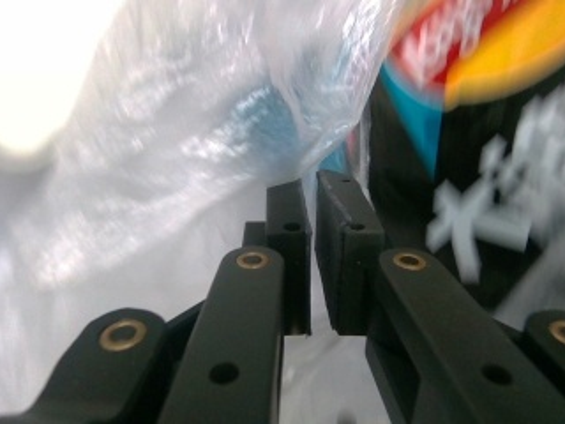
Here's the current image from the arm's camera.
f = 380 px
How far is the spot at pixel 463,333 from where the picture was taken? 5.4 centimetres
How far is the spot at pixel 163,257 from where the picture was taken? 15.0 centimetres
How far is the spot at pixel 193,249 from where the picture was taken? 15.4 centimetres
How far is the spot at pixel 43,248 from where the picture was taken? 15.4 centimetres
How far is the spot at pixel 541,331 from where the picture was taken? 5.7 centimetres
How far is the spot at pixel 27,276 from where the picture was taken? 15.0 centimetres
